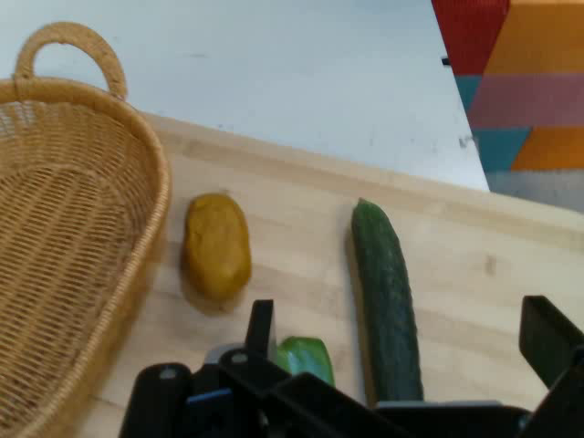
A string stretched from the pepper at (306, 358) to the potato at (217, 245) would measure 0.109m.
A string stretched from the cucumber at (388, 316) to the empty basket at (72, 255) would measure 0.272m.
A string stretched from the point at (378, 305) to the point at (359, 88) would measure 0.299m.
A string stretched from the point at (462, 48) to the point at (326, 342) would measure 0.813m.
